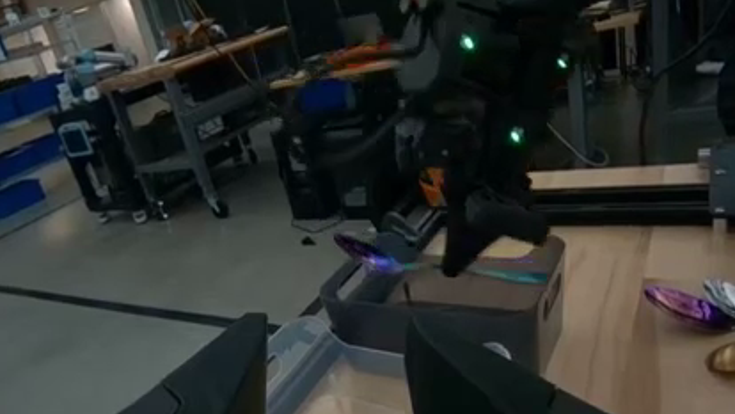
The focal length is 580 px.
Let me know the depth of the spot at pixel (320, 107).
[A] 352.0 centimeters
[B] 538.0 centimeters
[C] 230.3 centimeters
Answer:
[A]
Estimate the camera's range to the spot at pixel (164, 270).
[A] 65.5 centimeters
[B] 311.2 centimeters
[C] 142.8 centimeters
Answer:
[B]
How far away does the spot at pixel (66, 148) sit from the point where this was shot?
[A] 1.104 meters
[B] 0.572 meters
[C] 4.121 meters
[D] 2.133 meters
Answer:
[C]
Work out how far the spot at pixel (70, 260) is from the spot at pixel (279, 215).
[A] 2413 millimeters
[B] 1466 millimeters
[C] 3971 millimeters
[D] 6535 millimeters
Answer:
[B]
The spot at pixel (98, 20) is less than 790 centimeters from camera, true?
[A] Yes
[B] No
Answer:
[A]
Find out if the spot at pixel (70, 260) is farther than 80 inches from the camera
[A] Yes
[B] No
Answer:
[A]
